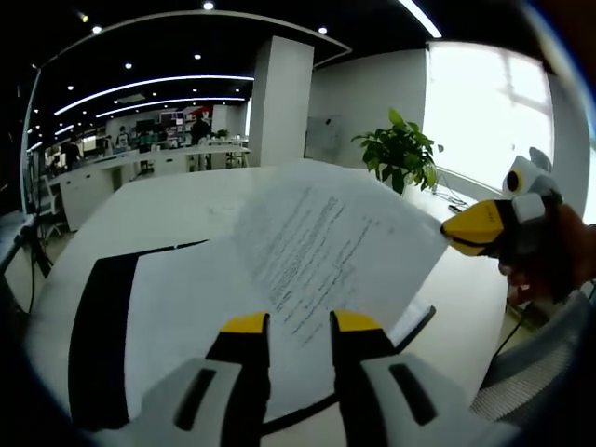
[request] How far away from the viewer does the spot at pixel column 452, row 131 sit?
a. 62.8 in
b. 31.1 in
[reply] a
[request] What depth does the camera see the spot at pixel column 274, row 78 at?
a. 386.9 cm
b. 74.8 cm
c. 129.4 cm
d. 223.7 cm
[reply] d
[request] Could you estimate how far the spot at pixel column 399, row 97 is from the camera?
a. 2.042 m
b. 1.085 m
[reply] a
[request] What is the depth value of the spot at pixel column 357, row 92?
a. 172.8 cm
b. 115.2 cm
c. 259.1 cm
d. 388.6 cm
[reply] c
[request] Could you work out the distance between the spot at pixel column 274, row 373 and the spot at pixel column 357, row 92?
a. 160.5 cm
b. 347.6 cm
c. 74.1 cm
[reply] b
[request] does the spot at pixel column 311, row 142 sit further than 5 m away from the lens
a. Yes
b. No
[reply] b
